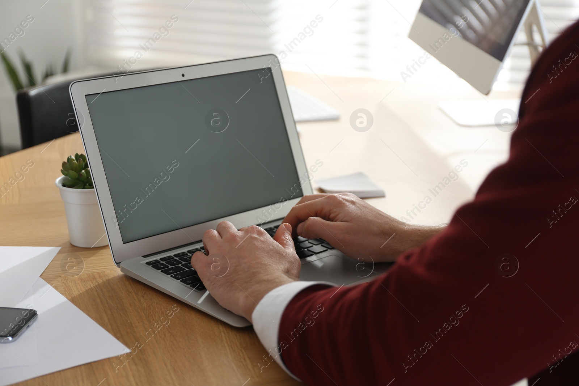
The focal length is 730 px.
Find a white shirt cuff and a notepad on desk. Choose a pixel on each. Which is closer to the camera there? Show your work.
White shirt cuff: pixel (273, 318), depth: about 73.6 cm
Notepad on desk: pixel (352, 186), depth: about 114.3 cm
Compare the depths: 73.6 < 114.3
Answer: white shirt cuff
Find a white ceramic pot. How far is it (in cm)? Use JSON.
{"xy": [83, 216], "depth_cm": 91.5}
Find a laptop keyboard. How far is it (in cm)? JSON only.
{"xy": [191, 275], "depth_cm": 84.3}
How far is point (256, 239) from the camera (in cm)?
84.0
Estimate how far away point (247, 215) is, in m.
0.97
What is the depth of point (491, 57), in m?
1.17
